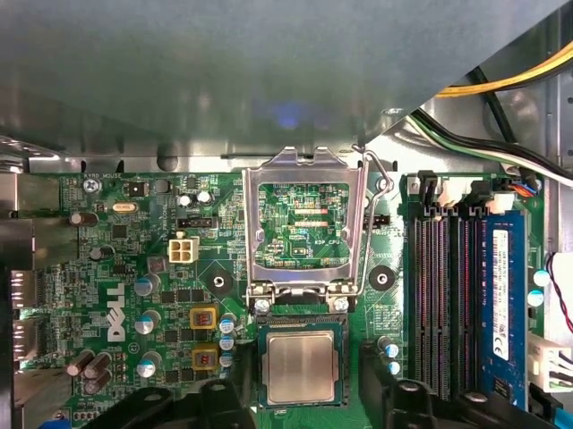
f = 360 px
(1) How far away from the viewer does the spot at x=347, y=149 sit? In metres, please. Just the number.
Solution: 0.158
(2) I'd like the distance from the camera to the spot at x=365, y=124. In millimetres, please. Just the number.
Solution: 111
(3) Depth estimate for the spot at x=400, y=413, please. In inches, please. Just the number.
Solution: 3.6
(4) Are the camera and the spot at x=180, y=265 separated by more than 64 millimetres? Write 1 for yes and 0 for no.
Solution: 1
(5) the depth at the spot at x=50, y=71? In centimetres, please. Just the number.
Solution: 6.8
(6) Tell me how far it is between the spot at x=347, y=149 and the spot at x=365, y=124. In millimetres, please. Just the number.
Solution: 47
